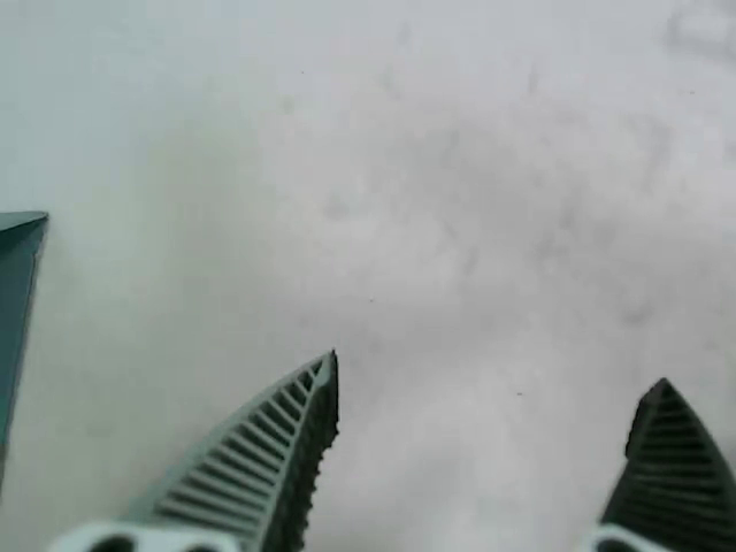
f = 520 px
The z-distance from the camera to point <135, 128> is 215 millimetres.
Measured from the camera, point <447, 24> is 201 millimetres away.
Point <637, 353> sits 162 millimetres from the camera.
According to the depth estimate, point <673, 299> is 164 millimetres from the camera.
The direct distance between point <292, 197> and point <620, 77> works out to 125 millimetres.
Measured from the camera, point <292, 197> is 195 millimetres away.
